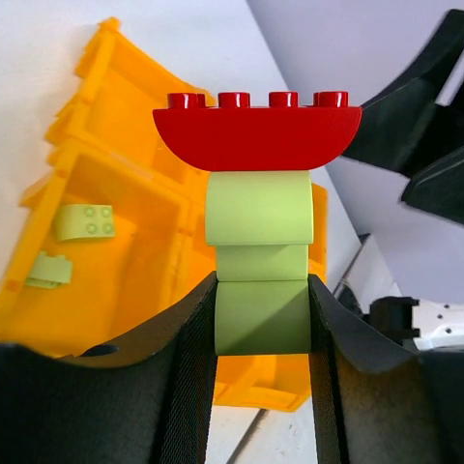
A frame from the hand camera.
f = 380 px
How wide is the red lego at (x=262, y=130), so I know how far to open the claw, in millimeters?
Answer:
about 18mm
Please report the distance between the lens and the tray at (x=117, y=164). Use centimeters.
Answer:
about 31.8cm
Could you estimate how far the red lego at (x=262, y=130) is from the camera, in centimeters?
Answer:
about 11.1cm
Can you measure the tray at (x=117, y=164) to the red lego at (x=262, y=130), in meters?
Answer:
about 0.247m
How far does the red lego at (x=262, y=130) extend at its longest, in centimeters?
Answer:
about 6.0cm
